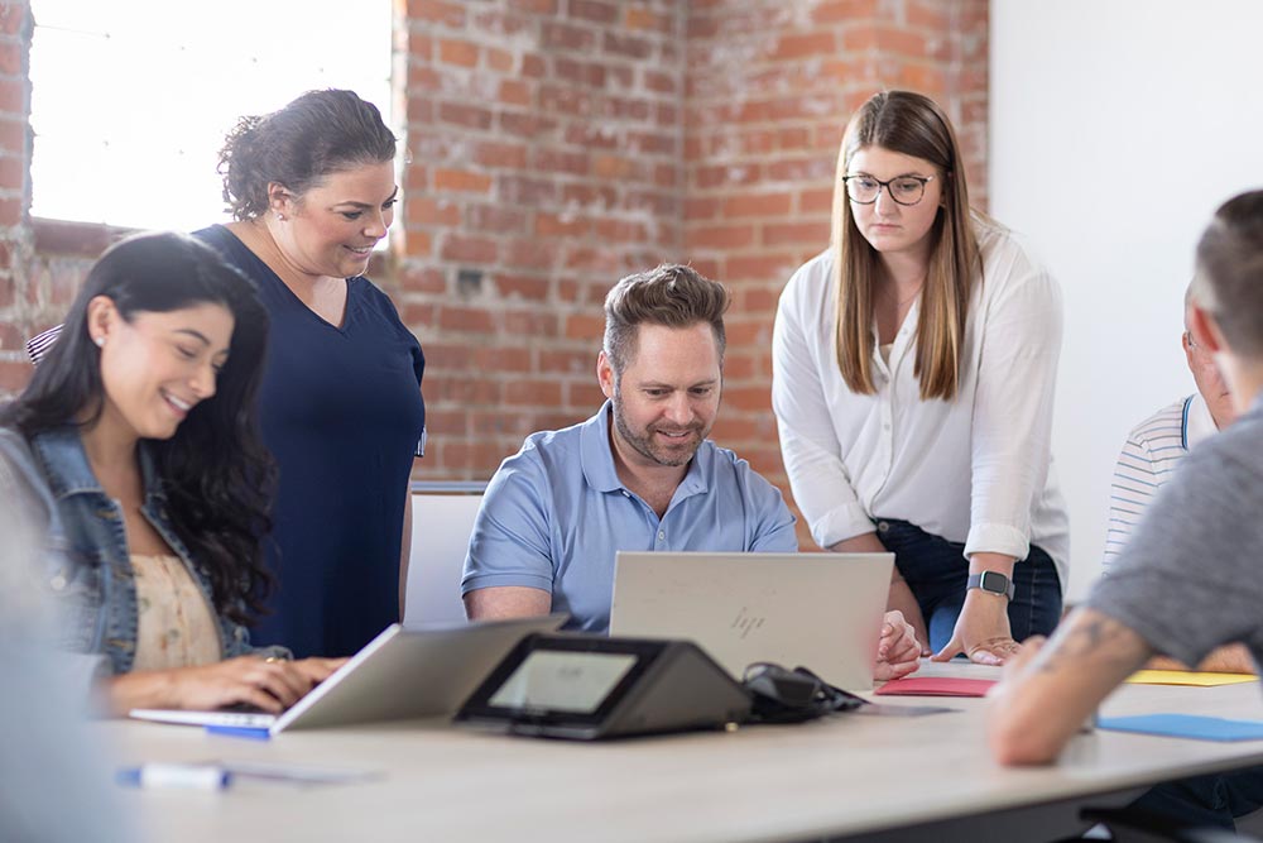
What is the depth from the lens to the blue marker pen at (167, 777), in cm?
271.2
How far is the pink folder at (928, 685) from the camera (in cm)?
337.5
